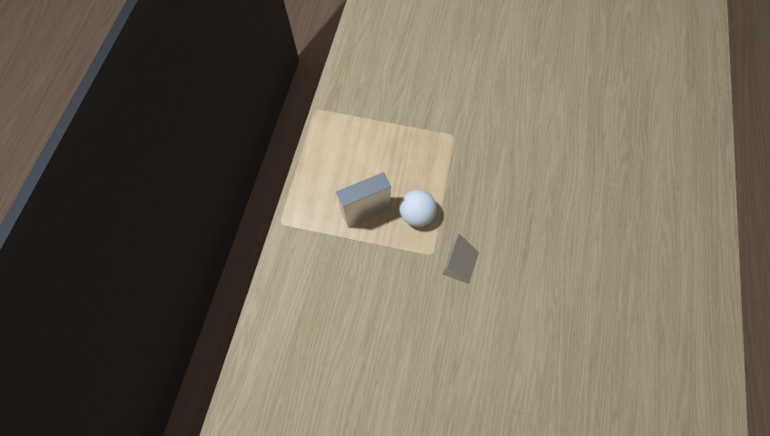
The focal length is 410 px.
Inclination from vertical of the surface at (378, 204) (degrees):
0 deg
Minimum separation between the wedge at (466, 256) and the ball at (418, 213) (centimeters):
5.3 centimeters
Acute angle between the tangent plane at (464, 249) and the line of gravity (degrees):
40 deg
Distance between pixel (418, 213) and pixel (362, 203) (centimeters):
9.9 centimeters
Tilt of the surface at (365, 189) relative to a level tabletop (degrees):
0 deg
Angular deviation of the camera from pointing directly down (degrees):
19 deg
